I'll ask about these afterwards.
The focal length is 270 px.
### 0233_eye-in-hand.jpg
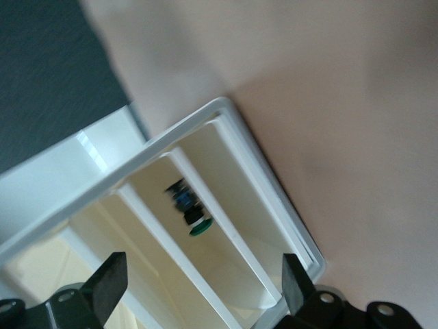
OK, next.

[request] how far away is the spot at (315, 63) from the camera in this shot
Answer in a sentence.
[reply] The camera sees the spot at (315, 63) at a depth of 199 mm.
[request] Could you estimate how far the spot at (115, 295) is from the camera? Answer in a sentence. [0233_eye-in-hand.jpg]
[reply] The distance from the camera to the spot at (115, 295) is 135 mm.
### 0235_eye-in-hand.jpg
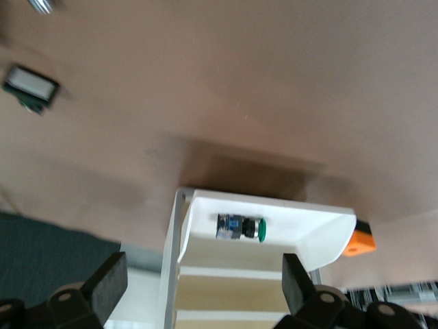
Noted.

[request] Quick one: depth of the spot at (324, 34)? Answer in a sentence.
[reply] In this image, the depth of the spot at (324, 34) is roughly 262 mm.
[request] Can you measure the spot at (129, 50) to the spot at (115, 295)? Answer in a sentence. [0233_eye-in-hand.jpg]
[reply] The vector from the spot at (129, 50) to the spot at (115, 295) has a length of 467 mm.
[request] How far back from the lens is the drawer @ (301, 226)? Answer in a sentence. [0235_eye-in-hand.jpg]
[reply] From the lens, the drawer @ (301, 226) is about 552 mm away.
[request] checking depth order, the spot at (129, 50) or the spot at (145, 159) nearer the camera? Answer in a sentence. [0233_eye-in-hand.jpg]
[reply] Of the spot at (129, 50) and the spot at (145, 159), the one in front from the camera's view is the spot at (145, 159).
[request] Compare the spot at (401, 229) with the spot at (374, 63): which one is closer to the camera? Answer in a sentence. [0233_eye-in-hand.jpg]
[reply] Weighing the spot at (401, 229) against the spot at (374, 63) for camera distance, the nearer is the spot at (374, 63).
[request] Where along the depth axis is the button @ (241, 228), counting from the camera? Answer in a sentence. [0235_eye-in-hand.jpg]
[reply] From the lens, the button @ (241, 228) is about 483 mm away.
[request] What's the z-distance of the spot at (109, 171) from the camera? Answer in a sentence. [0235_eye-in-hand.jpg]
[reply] The spot at (109, 171) has a depth from the camera of 492 mm.
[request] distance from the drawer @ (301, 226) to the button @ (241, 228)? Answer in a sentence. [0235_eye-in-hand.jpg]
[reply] The distance from the drawer @ (301, 226) to the button @ (241, 228) is 149 mm.
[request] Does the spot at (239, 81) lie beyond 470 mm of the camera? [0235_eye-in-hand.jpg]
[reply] No
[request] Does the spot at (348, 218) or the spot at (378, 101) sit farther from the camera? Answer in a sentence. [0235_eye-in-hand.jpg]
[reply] Ranking the spot at (348, 218) and the spot at (378, 101) by depth, the farther comes out as the spot at (348, 218).
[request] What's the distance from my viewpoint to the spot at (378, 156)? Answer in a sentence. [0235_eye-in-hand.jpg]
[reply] The distance from the camera to the spot at (378, 156) is 423 mm.
